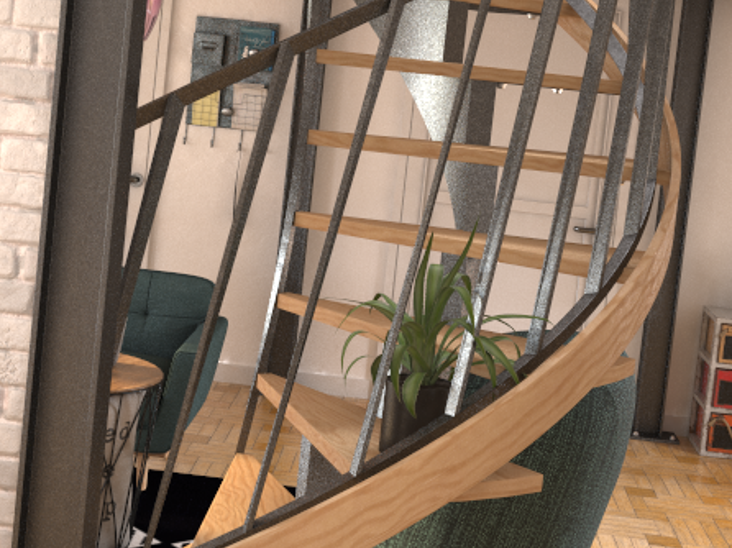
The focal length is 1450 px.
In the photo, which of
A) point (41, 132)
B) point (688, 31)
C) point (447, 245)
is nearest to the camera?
point (41, 132)

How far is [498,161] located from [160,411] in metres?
2.24

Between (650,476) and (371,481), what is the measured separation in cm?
397

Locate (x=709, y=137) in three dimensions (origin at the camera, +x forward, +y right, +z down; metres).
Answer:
(7.46, 1.77, -0.71)

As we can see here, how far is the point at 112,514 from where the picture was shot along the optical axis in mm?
4988

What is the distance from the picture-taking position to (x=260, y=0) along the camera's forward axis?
7471 mm

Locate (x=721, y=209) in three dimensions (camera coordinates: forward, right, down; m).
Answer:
(7.51, 1.83, -0.34)

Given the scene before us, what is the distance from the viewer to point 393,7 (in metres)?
2.99

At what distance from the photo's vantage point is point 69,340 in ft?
9.40

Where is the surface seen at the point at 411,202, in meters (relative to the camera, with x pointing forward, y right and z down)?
(7.55, 0.23, -0.37)

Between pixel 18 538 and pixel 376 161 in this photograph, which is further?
pixel 376 161

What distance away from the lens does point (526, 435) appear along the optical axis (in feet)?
10.7

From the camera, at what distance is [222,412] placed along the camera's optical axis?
7126mm

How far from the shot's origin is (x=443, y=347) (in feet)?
11.6

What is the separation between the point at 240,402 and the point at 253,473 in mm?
3451

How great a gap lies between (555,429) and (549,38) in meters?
1.47

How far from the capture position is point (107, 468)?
4903 millimetres

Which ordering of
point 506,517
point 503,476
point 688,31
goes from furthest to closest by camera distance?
point 688,31 > point 506,517 > point 503,476

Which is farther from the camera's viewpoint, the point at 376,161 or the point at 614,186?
the point at 376,161

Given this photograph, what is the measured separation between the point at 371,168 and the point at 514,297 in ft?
3.30

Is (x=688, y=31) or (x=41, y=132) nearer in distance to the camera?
(x=41, y=132)

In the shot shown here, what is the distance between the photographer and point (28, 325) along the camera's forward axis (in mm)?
2906

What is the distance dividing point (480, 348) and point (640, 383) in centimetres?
438
